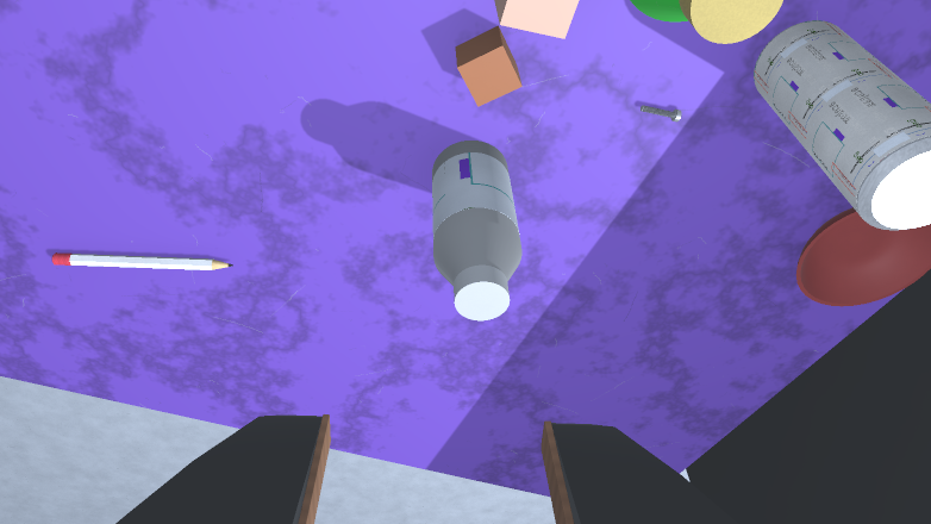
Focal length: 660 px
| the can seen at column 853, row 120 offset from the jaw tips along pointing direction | 9.5 inches |
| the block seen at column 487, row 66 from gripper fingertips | 12.2 inches |
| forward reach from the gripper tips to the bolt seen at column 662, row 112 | 13.5 inches |
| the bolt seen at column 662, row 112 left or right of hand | right |
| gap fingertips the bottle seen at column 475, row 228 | 11.1 inches |
